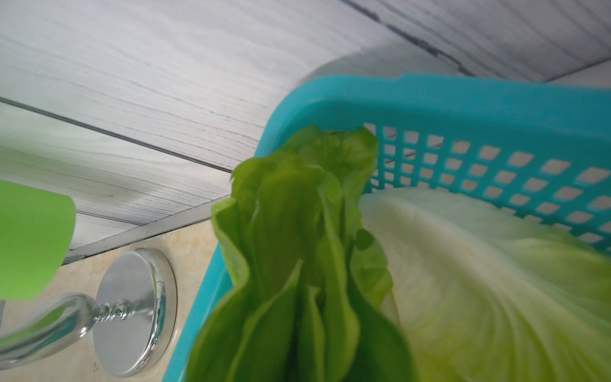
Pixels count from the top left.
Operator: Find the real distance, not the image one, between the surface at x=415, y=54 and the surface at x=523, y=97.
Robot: 0.065 m
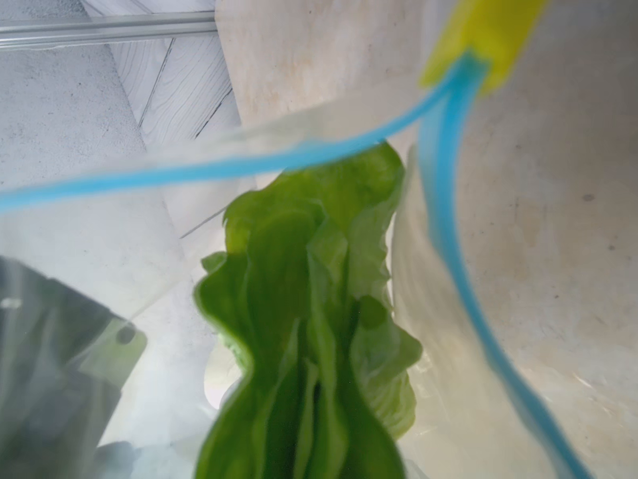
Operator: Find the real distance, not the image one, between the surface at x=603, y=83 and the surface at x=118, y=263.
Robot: 0.758 m
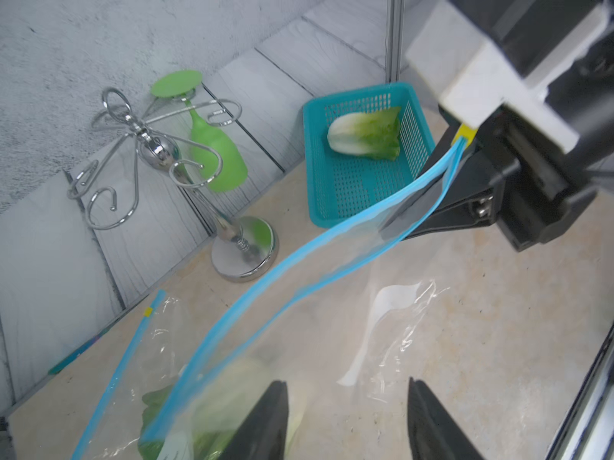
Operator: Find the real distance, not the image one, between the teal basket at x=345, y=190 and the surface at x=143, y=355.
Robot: 0.503 m
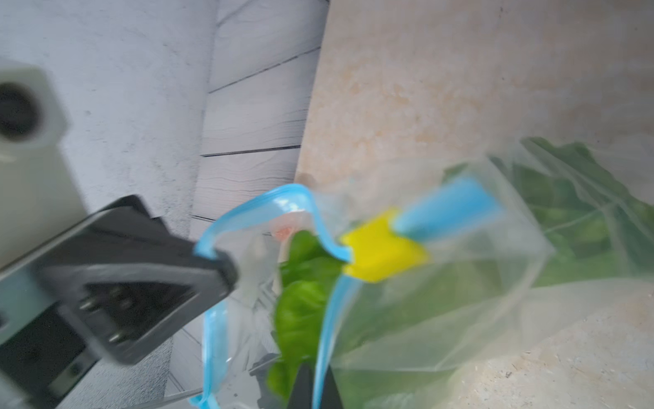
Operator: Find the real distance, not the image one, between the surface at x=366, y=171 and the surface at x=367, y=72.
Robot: 0.175 m
